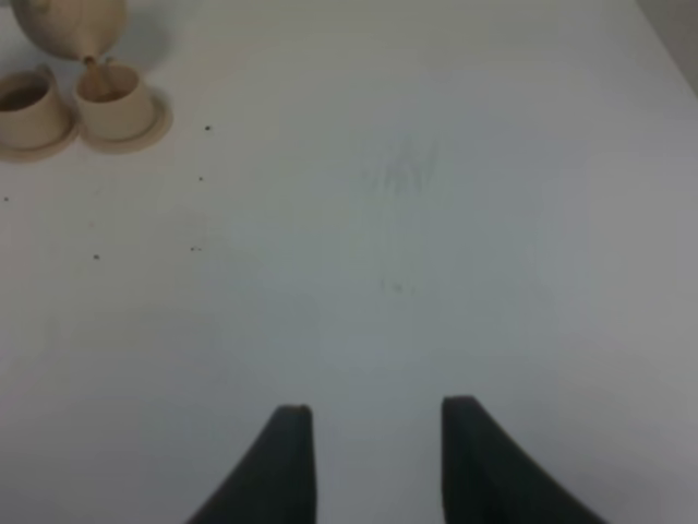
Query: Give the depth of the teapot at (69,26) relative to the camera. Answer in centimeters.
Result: It's 47.9 cm away.
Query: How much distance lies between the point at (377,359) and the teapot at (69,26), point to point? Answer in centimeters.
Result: Estimated: 32.8 cm.
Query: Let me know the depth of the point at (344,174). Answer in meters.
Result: The depth is 0.496 m.
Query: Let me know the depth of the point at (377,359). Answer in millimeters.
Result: The point at (377,359) sits about 392 mm away.
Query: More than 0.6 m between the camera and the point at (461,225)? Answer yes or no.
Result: no
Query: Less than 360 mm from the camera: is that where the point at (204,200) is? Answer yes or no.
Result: no
